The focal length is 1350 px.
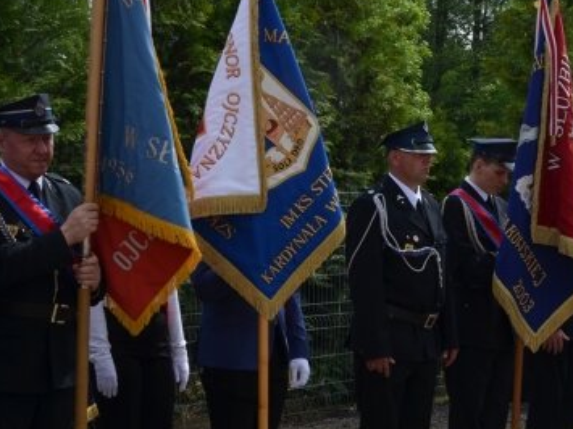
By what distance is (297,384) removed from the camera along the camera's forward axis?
6364 millimetres

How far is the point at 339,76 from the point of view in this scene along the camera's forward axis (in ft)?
48.9

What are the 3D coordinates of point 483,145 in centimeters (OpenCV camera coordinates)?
(110, -38, 747)

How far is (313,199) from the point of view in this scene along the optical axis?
6262 millimetres

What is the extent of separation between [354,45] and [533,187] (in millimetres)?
7774

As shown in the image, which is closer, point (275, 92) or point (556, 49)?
point (275, 92)

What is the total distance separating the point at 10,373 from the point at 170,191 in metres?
0.94

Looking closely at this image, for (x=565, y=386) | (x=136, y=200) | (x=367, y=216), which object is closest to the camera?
(x=136, y=200)

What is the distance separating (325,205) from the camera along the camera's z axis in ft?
20.6

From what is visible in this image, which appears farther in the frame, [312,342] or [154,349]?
[312,342]

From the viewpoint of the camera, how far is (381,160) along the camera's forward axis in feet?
47.3

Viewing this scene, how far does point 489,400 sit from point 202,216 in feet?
7.88

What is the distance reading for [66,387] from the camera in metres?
5.49

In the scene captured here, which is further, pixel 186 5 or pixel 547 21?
pixel 186 5

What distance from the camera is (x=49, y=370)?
17.7ft

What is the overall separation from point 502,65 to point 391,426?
10.5m

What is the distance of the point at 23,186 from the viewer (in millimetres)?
5633

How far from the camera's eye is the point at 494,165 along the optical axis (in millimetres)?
7532

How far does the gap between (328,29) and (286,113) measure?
8.93 meters

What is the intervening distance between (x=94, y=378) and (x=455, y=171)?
1424cm

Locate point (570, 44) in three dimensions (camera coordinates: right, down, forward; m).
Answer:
(4.69, -2.82, 22.07)

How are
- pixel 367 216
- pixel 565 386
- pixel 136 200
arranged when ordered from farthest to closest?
pixel 565 386 → pixel 367 216 → pixel 136 200

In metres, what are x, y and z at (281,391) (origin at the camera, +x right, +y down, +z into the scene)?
(-0.02, 0.85, 6.46)
